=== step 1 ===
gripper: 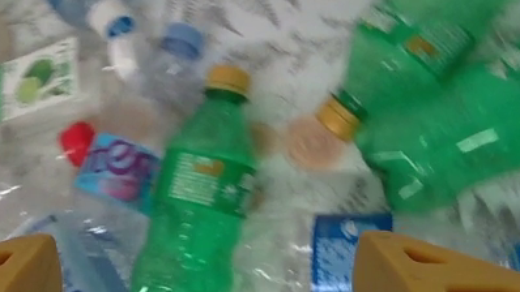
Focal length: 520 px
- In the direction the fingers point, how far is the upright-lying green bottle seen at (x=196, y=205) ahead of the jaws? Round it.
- 16 cm
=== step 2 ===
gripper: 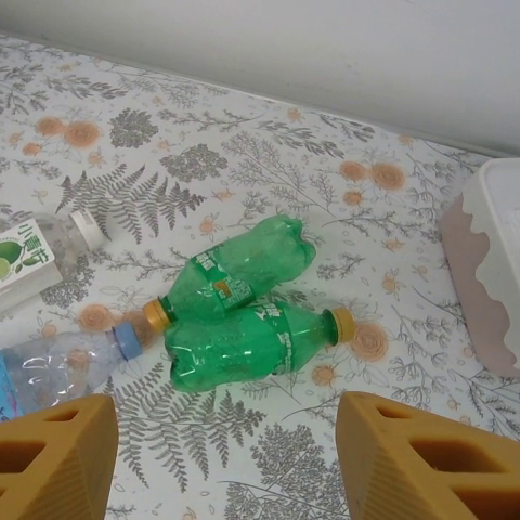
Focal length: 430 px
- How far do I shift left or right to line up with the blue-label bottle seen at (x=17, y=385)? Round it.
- Left 16 cm
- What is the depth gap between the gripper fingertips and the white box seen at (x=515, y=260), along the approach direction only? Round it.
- 24 cm
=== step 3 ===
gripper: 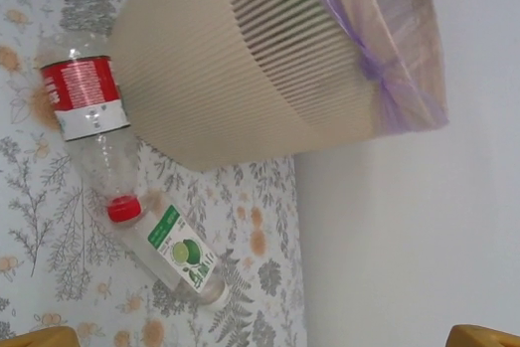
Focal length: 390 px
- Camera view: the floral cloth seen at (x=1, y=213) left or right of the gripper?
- Left
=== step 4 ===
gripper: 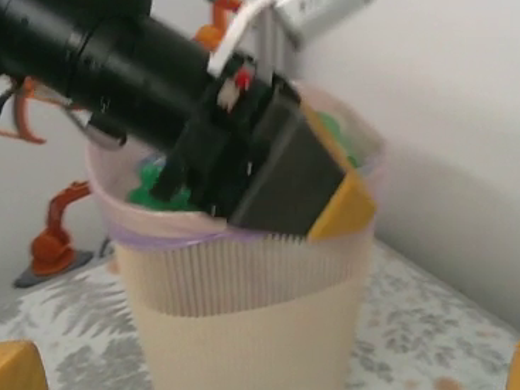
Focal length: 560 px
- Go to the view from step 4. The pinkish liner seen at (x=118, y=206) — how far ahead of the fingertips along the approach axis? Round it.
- 27 cm
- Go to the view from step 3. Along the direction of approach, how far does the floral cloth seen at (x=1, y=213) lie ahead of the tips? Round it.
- 22 cm
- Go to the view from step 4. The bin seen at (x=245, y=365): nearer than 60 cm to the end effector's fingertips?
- Yep
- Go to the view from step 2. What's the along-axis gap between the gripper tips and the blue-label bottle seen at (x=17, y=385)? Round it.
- 18 cm
